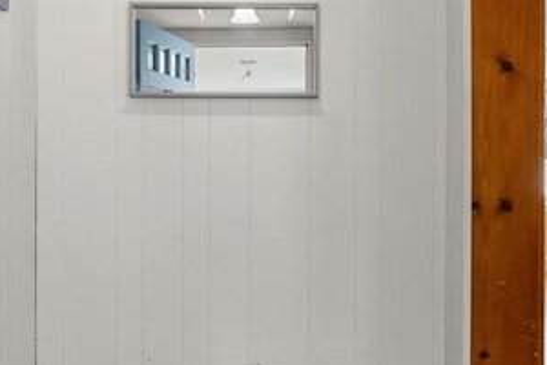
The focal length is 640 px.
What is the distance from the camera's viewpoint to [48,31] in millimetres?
2581

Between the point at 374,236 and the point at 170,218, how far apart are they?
0.84 meters

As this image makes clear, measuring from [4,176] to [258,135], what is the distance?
3.22ft

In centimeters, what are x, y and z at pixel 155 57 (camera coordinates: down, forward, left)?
(-51, 261, 48)

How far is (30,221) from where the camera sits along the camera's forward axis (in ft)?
8.23

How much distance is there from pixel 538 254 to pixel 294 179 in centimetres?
97

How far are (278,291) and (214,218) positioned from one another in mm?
397

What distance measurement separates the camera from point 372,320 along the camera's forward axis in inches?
104

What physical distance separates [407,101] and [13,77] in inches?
60.5

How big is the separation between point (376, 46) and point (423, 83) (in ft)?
0.80

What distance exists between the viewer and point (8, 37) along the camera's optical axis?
2.26 meters

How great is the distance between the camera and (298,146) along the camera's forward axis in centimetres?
264

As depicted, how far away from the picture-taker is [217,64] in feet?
8.51

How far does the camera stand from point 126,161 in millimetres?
2609

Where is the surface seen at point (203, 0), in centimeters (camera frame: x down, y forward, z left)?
(-75, 261, 29)

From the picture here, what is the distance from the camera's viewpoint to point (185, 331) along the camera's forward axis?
2.63 metres

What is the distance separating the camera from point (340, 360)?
2649 millimetres

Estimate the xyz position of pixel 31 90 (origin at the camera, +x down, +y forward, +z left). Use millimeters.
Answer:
(-367, 2522, 963)
